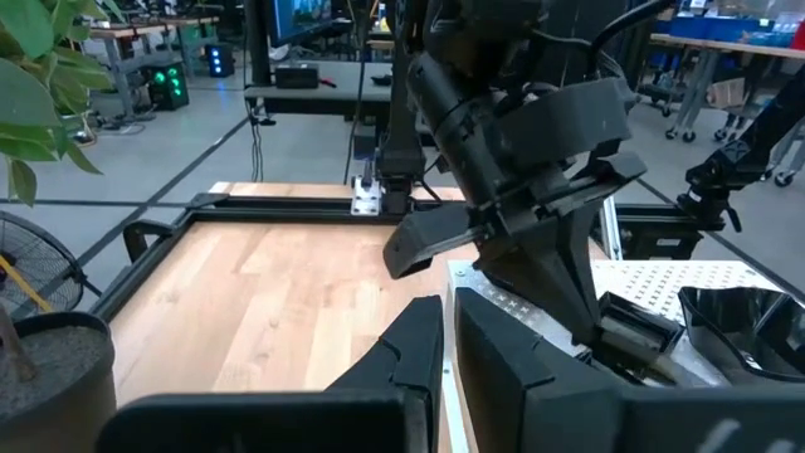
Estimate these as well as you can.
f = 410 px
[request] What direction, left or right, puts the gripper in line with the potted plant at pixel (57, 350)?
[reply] Left.
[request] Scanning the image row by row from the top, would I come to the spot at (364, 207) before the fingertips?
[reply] Yes.
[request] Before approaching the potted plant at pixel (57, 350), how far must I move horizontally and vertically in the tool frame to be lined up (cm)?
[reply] Left: 31.6 centimeters, down: 16.3 centimeters.
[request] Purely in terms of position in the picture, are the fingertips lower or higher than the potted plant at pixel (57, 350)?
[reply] Higher.
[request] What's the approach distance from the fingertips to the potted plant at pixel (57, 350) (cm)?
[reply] Approx. 19.8 centimeters.
